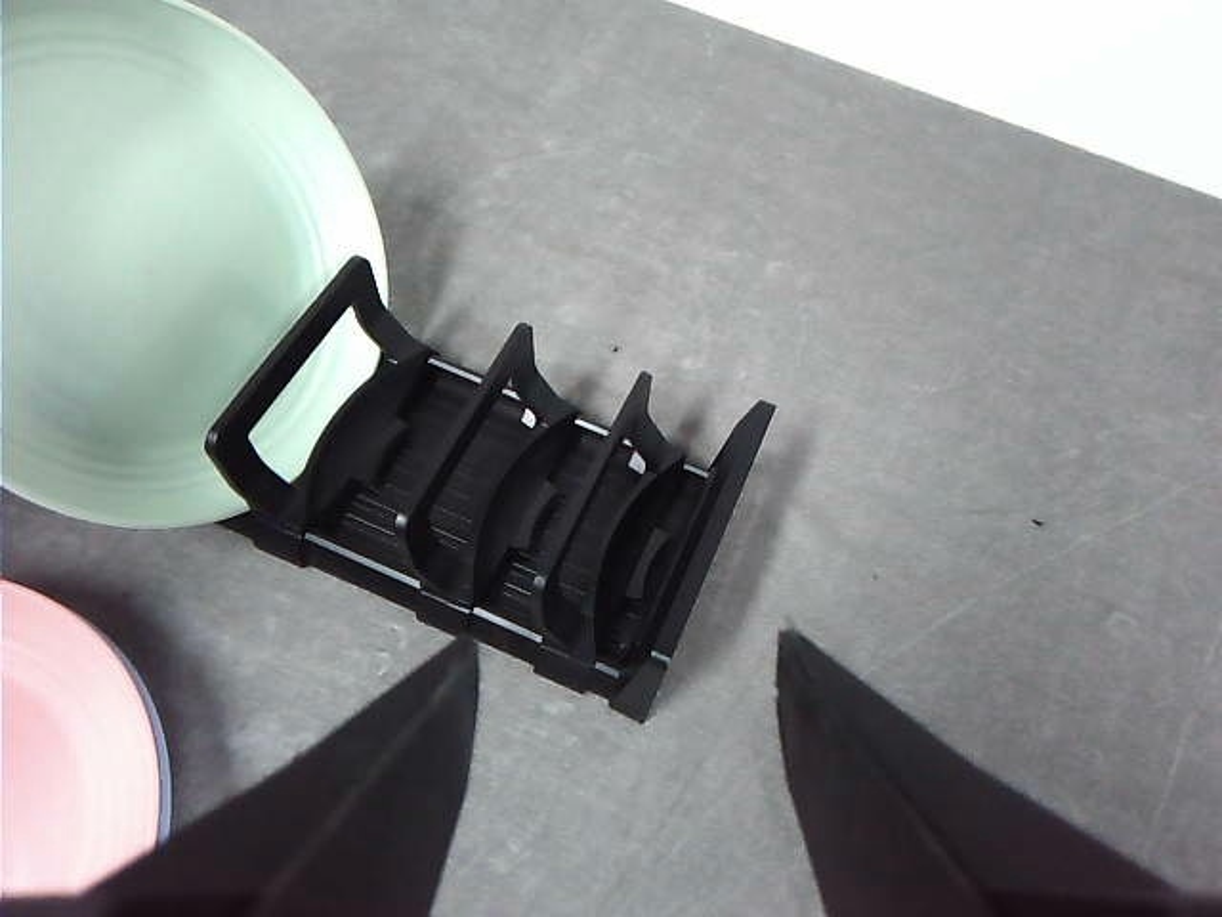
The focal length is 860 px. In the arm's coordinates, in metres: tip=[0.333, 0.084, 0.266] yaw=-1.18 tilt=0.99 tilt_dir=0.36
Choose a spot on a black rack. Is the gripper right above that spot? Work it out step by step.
Black rack: at (625, 526)
Going straight down, the gripper lands at: (592, 909)
Gap right in the picture ≈ 0.009 m
Gap up in the picture ≈ 0.142 m
Picture right, in the arm's axes = (cos(yaw), sin(yaw)) = (cos(-1.18), sin(-1.18)) = (0.381, -0.925)
Picture up, in the arm's axes = (-sin(yaw), cos(yaw)) = (0.925, 0.381)
Move = gap right × picture right + gap up × picture up = 0.009 × (0.381, -0.925) + 0.142 × (0.925, 0.381) = (0.135, 0.046) m
Goal = tip + move = (0.333, 0.084) + (0.135, 0.046) = (0.468, 0.130) m
Length of the move = √(0.135² + 0.046²) = 0.143 m
Lined up (within 0.02 m)? 0.143 ≥ 0.02, so no
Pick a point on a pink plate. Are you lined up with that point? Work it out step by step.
Pink plate: at (83, 753)
Going straight down, the gripper lands at: (592, 909)
Gap right in the picture ≈ -0.190 m
Gap up in the picture ≈ 0.046 m
Picture right, in the arm's axes = (cos(yaw), sin(yaw)) = (cos(-1.18), sin(-1.18)) = (0.381, -0.925)
Picture up, in the arm's axes = (-sin(yaw), cos(yaw)) = (0.925, 0.381)
Move = gap right × picture right + gap up × picture up = -0.190 × (0.381, -0.925) + 0.046 × (0.925, 0.381) = (-0.030, 0.193) m
Goal = tip + move = (0.333, 0.084) + (-0.030, 0.193) = (0.303, 0.277) m
Length of the move = √((-0.030)² + 0.193²) = 0.195 m
Lined up (within 0.02 m)? 0.195 ≥ 0.02, so no
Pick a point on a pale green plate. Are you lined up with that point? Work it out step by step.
Pale green plate: at (188, 199)
Going straight down, the gripper lands at: (592, 909)
Gap right in the picture ≈ -0.176 m
Gap up in the picture ≈ 0.243 m
Picture right, in the arm's axes = (cos(yaw), sin(yaw)) = (cos(-1.18), sin(-1.18)) = (0.381, -0.925)
Picture up, in the arm's axes = (-sin(yaw), cos(yaw)) = (0.925, 0.381)
Move = gap right × picture right + gap up × picture up = -0.176 × (0.381, -0.925) + 0.243 × (0.925, 0.381) = (0.158, 0.255) m
Goal = tip + move = (0.333, 0.084) + (0.158, 0.255) = (0.491, 0.339) m
Length of the move = √(0.158² + 0.255²) = 0.300 m
Lined up (within 0.02 m)? 0.300 ≥ 0.02, so no
